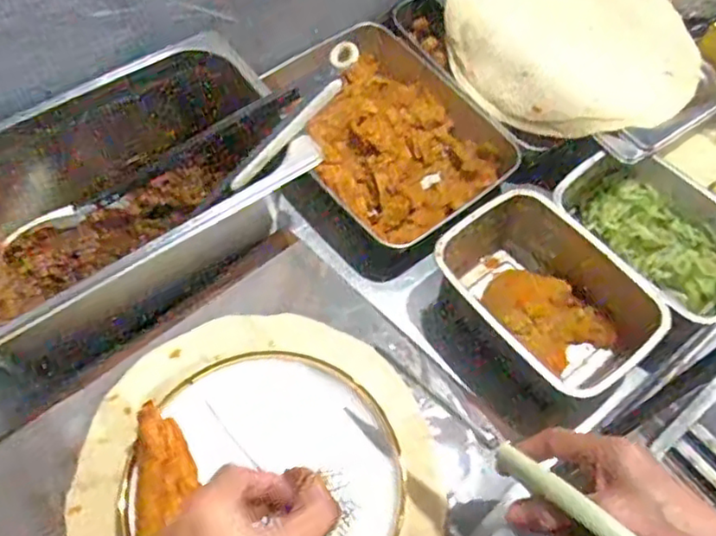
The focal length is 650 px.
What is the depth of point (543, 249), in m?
0.55
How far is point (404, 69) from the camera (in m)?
0.65
